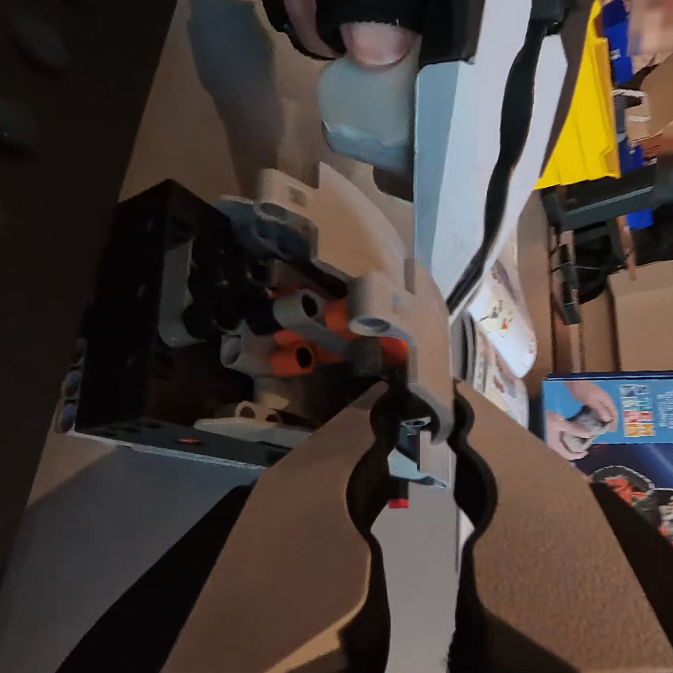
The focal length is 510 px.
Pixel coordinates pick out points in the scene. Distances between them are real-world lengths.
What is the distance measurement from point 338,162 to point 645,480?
1.095ft

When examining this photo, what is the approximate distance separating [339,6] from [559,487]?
136 mm

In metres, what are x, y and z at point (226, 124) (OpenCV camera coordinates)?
(-0.034, -0.069, 0.204)

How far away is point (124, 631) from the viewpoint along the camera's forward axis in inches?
2.74

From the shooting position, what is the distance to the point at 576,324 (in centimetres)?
74.9

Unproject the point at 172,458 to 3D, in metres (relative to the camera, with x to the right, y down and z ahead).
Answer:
(-0.044, 0.036, 0.151)

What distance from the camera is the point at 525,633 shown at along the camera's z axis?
0.193 feet

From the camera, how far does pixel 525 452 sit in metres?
0.096

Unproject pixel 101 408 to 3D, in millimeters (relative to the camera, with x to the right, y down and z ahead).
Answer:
(-48, 17, 118)

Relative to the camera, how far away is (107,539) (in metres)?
0.131

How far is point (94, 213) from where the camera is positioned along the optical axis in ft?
0.436

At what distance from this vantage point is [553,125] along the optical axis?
182 mm

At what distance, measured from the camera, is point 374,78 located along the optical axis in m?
0.163

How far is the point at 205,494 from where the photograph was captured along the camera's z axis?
156mm
